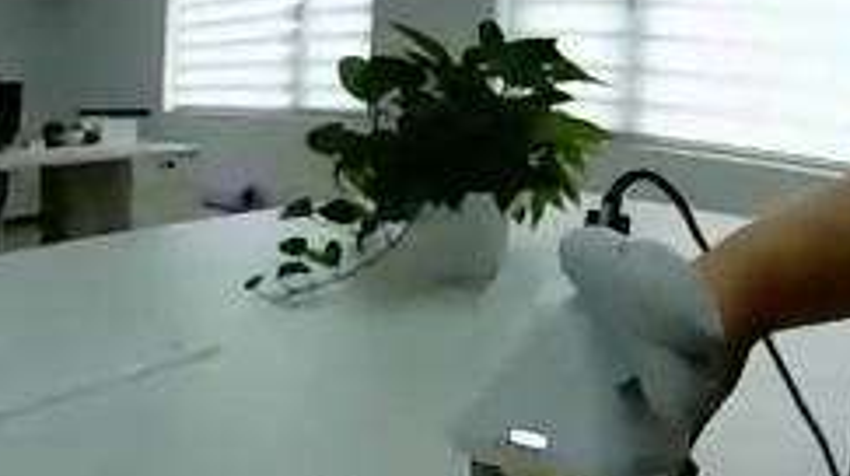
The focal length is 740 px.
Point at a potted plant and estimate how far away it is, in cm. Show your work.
Position in the image: (470, 138)
Edges: (324, 155), (594, 150)
Apparent span = sqrt((594 - 324)^2 + (155 - 150)^2) = 270 px
True span: about 37.2 cm
Distance from the camera = focal length * true span / apparent span = 740 * 37.2 / 270 = 102.0 cm
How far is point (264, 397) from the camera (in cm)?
60.7
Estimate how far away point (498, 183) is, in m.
1.00
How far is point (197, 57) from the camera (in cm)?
402.1
